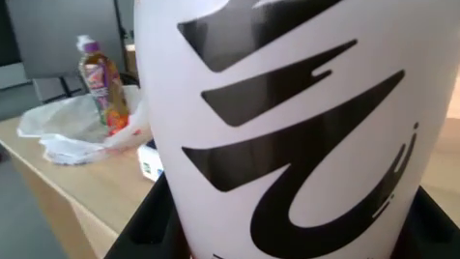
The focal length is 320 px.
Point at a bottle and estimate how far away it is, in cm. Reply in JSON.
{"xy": [97, 67], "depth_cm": 67.3}
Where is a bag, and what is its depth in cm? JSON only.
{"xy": [62, 122], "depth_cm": 82.3}
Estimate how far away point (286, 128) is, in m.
0.06
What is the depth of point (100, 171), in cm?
61.1
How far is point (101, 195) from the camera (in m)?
0.52
